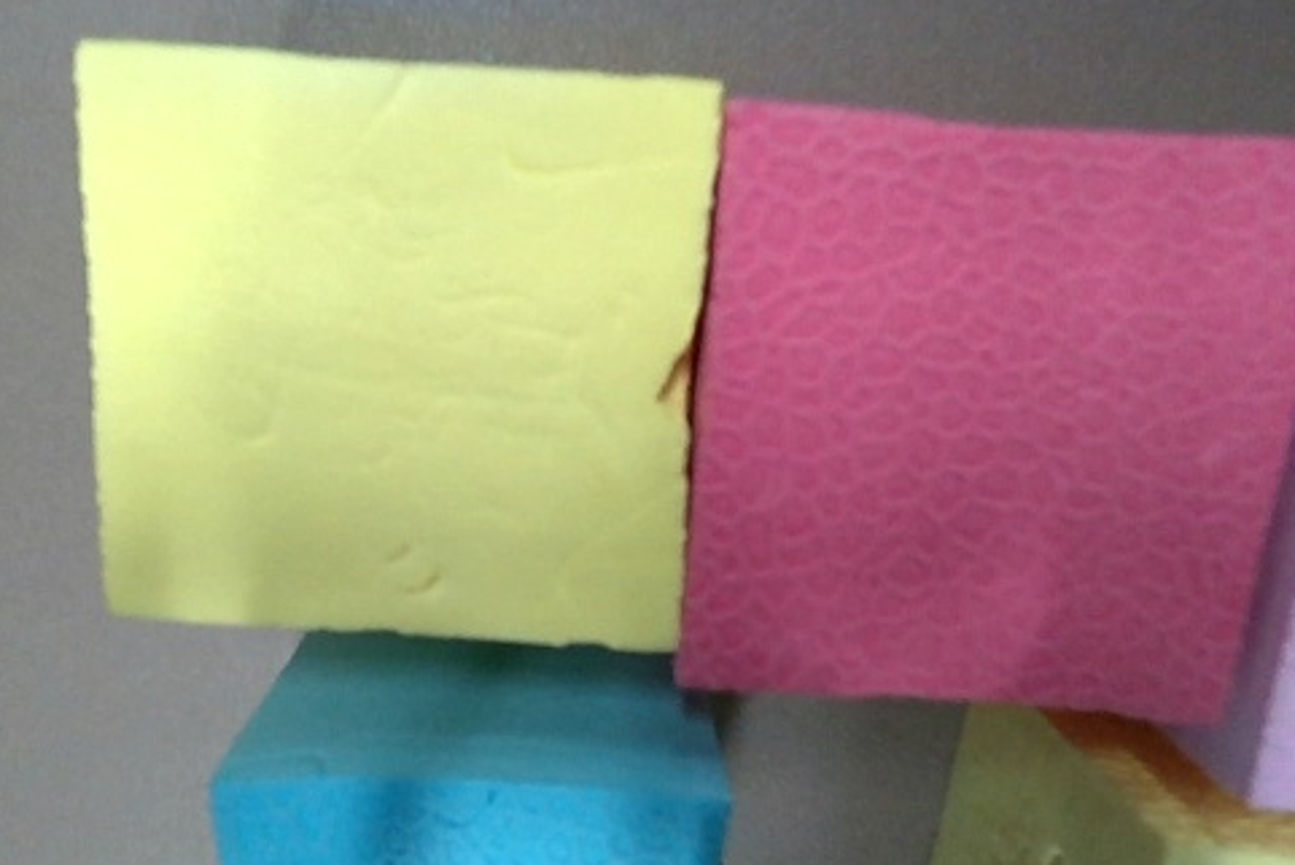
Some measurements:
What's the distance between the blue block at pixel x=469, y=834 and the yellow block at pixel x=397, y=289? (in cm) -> approximately 5.8 centimetres
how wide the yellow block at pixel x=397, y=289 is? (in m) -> approximately 0.059 metres
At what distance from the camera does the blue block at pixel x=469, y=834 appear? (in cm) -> approximately 11.3 centimetres
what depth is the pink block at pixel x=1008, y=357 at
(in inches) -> approximately 4.0 inches
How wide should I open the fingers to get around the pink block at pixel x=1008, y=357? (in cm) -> approximately 5.9 centimetres
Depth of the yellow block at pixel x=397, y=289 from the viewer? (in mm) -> approximately 103 millimetres
